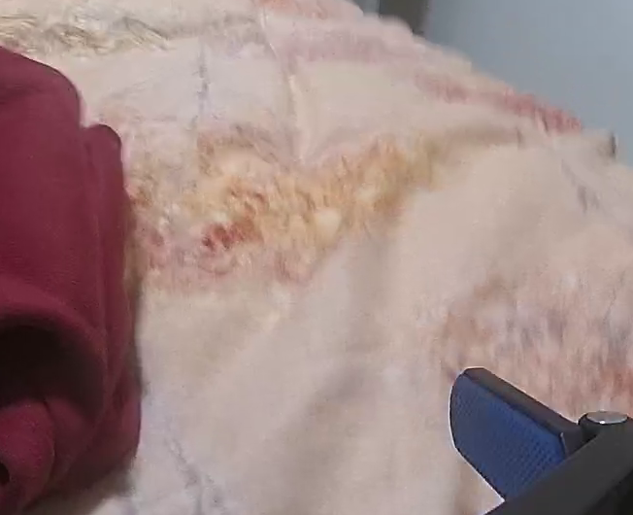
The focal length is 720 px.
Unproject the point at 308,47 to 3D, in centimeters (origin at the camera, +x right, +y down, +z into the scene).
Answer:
(-0.4, -16.1, 54.6)

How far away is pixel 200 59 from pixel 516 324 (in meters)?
0.339

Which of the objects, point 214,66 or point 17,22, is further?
point 17,22

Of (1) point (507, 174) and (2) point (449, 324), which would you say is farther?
(1) point (507, 174)

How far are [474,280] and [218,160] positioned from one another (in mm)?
137

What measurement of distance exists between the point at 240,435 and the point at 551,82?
1970 mm

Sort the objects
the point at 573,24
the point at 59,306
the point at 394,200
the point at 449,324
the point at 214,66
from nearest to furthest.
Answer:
the point at 59,306, the point at 449,324, the point at 394,200, the point at 214,66, the point at 573,24

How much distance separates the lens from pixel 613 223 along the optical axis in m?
0.302

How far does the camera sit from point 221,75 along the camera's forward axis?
1.487 ft

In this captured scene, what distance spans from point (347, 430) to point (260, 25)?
48.3cm

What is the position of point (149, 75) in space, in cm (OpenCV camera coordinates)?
(-10.6, -11.6, 44.5)

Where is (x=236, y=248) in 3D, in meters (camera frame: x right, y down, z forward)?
(-0.029, -0.003, 0.265)

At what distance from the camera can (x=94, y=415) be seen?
15.2 cm

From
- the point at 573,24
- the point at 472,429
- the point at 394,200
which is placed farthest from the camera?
the point at 573,24

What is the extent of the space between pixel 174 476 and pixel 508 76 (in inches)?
85.28

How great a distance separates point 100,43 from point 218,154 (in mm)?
269

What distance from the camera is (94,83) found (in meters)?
0.426

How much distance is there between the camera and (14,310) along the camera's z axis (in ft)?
0.477

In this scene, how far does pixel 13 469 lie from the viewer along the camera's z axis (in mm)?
125

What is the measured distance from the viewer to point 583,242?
27.9 centimetres

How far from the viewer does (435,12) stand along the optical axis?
8.197 feet

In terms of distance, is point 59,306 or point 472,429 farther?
point 59,306

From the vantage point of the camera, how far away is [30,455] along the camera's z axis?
130mm
